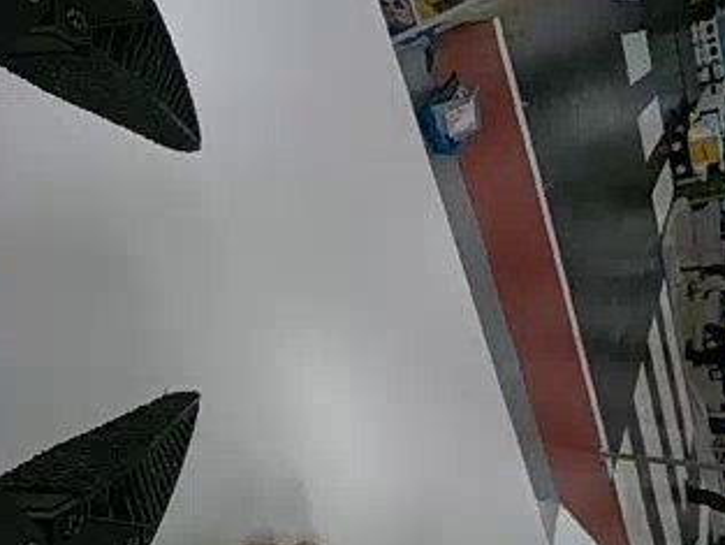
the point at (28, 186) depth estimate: 21.6 cm
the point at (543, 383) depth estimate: 285.7 cm
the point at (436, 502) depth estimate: 41.0 cm
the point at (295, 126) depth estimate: 33.4 cm
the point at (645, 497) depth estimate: 390.0 cm
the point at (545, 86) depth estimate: 316.5 cm
